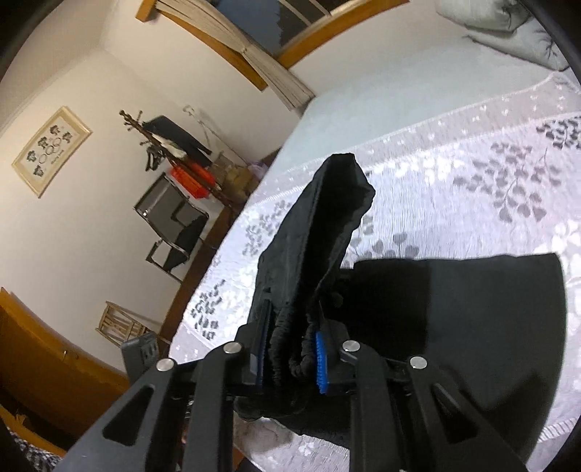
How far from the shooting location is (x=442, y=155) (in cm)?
33.1

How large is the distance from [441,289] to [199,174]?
2273 mm

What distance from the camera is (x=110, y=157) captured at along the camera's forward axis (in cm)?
151.1

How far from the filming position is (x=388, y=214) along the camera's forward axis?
13.91 inches

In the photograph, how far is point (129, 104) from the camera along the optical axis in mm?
1632

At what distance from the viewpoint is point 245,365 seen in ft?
0.23

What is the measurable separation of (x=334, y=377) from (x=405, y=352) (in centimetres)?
13.4

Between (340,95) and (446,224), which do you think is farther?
(340,95)

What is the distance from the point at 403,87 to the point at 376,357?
0.95 metres

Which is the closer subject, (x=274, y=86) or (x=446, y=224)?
(x=446, y=224)

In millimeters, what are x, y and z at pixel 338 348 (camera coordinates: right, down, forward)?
(18, 38, 76)

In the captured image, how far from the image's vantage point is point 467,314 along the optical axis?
5.38 inches

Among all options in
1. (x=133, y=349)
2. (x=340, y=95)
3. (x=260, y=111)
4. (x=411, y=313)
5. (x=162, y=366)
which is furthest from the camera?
(x=260, y=111)

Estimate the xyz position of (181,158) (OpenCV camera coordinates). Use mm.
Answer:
(-1034, -843, 1811)

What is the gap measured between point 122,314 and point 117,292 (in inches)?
8.07

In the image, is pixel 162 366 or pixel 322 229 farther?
pixel 322 229

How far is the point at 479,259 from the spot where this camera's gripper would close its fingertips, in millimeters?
171

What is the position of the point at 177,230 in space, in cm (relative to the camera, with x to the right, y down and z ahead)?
(-98.0, -15.5, 175.4)

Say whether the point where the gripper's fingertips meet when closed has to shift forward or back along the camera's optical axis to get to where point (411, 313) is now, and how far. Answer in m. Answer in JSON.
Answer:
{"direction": "forward", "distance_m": 0.040}

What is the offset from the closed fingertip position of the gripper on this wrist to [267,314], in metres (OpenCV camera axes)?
(-0.012, -0.005, -0.028)

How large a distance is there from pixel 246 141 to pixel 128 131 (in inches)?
56.89

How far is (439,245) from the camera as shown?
0.25 metres

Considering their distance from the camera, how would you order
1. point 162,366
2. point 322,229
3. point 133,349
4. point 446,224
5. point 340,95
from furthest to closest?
point 340,95 → point 446,224 → point 133,349 → point 322,229 → point 162,366

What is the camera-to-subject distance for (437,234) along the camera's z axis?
0.26 metres

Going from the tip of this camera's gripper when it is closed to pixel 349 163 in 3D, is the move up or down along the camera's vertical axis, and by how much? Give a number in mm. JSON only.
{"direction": "up", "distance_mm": 91}

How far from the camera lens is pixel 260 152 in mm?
2629

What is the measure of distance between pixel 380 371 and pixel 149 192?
5.691 ft
